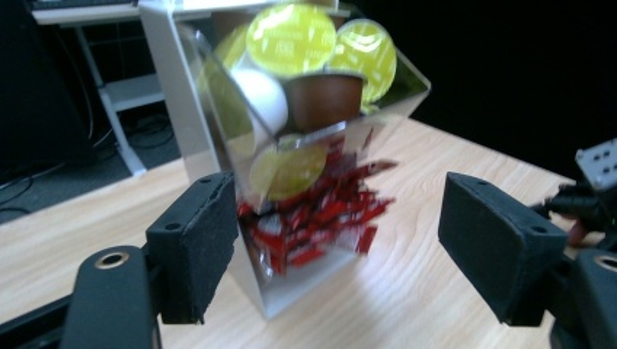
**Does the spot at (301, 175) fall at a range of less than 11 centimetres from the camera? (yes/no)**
No.

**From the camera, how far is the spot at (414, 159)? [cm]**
51.2 centimetres.

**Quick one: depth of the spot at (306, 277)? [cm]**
32.8 centimetres.

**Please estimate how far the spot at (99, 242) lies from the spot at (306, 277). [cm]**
24.9 centimetres.

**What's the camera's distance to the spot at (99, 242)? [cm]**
36.9 centimetres.

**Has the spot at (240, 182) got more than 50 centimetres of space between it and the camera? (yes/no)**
No.

